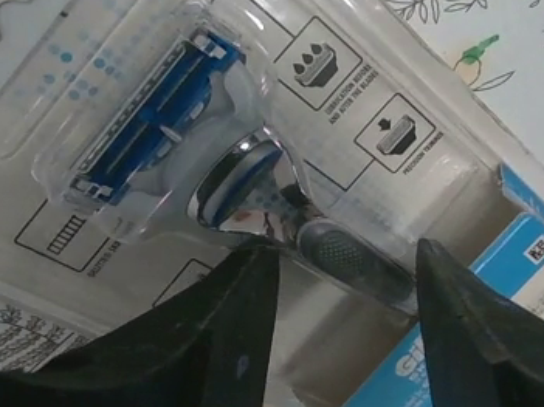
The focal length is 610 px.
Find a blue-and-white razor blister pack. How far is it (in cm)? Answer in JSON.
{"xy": [168, 85], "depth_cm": 11.7}
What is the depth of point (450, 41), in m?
0.144
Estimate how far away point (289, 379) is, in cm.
17.5
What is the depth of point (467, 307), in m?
0.097
